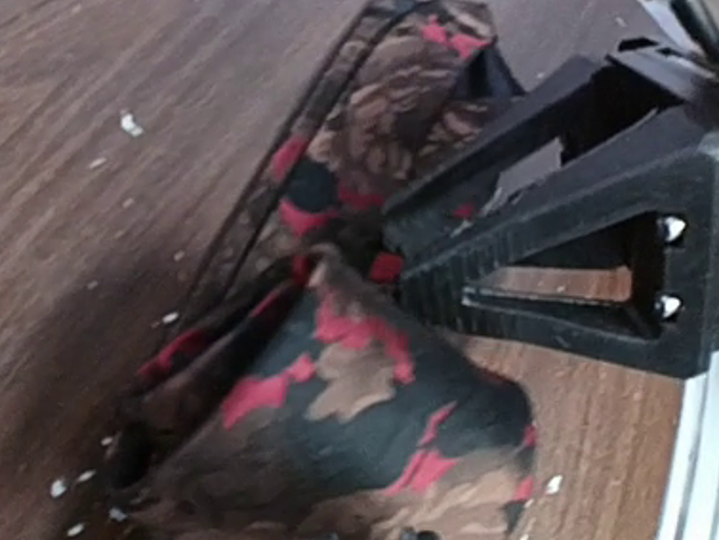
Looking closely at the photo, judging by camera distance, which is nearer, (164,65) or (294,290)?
(294,290)

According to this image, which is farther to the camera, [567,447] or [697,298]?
[567,447]

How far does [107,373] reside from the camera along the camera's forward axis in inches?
5.65

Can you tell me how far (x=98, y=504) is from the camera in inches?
5.18

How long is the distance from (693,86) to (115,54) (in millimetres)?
160

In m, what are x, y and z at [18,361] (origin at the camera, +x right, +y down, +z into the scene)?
(-0.078, 0.022, 0.132)

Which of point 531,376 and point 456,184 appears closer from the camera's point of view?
point 456,184

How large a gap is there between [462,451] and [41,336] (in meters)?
0.098

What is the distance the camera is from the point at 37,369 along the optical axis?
0.441 ft

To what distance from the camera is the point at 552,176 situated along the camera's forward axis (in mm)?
138

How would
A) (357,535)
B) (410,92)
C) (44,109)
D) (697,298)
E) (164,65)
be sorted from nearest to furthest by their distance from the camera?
(357,535), (697,298), (44,109), (164,65), (410,92)

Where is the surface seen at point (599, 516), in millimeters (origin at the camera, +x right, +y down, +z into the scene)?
(89, 93, 216)

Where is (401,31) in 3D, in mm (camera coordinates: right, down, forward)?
(16, -91, 233)

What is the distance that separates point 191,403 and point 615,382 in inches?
7.62

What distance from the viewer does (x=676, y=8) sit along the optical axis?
0.133 meters

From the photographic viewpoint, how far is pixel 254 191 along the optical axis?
0.605 feet

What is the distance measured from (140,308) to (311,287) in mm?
67

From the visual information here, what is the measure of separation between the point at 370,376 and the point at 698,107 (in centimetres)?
9.5

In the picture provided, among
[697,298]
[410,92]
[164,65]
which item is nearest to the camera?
[697,298]

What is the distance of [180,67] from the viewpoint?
0.184 metres

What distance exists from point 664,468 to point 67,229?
0.246m

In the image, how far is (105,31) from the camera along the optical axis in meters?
0.173

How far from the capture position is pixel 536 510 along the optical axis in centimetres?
20.0
